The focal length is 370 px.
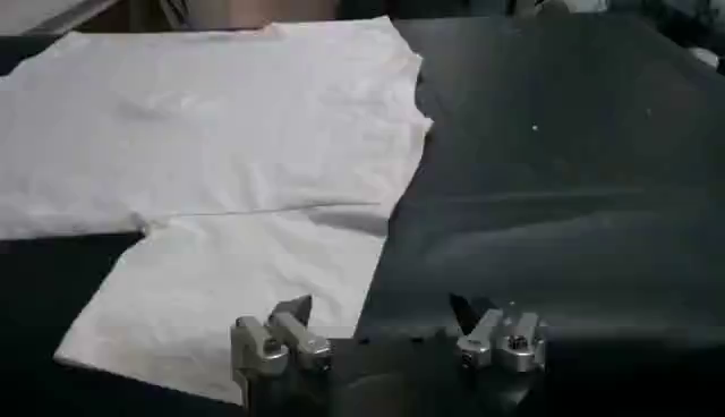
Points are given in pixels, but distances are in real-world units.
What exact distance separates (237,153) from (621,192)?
37.0 cm

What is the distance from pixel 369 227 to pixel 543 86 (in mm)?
329

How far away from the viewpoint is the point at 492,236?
0.305m

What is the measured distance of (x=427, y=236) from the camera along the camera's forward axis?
0.309 meters

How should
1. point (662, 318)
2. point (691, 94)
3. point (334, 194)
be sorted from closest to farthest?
1. point (662, 318)
2. point (334, 194)
3. point (691, 94)

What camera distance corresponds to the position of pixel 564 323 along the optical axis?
0.812ft

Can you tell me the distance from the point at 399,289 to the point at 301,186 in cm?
13.3

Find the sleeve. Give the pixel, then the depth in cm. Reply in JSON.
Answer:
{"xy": [238, 283], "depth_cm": 27.1}

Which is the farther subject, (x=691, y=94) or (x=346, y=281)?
(x=691, y=94)

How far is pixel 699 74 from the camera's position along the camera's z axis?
468 mm

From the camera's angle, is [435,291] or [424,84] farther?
[424,84]

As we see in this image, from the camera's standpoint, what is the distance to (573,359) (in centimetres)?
23.1

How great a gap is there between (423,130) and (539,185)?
12.9cm

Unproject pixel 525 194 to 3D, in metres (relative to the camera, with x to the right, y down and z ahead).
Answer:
(0.148, -0.018, 0.340)

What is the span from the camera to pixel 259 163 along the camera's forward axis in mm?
364

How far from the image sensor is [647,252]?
0.286 meters

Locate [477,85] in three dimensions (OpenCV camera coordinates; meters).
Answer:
(0.148, -0.168, 0.485)

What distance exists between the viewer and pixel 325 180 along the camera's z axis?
34.3 cm
